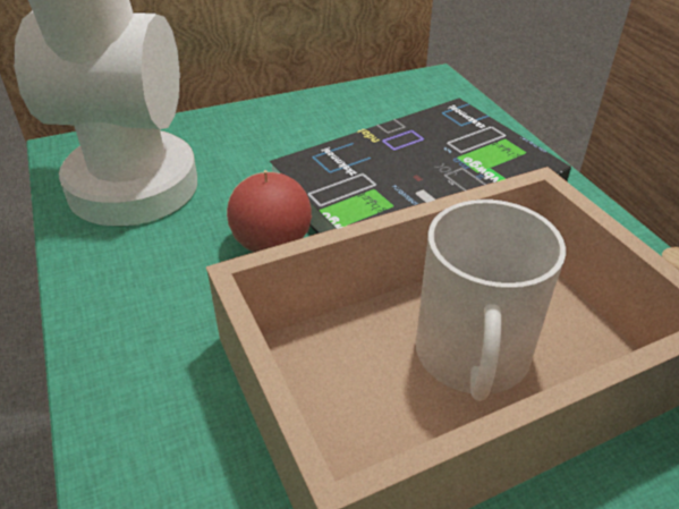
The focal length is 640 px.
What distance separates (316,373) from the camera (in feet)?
1.532

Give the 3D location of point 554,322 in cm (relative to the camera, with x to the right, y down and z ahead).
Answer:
(17.2, 5.4, 50.5)

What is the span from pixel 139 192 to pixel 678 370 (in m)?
0.456

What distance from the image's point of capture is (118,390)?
459mm

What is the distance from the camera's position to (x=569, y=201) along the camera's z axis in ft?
1.670

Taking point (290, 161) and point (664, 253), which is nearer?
point (664, 253)

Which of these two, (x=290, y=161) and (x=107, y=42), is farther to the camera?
(x=290, y=161)

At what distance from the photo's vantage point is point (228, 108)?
77.2 cm

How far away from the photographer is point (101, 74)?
0.514 meters

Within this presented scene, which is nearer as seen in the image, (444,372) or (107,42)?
(444,372)

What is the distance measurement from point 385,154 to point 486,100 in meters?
0.223

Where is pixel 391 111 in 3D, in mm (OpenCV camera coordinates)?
(63, -172, 767)

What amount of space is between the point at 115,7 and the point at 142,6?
268 mm

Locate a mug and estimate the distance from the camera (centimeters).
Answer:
[468,300], 39.8 centimeters

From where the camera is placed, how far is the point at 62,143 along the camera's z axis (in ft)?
2.331

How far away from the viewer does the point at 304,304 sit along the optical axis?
495mm

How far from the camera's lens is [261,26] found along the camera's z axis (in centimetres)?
81.2

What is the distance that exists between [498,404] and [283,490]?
16.0 centimetres
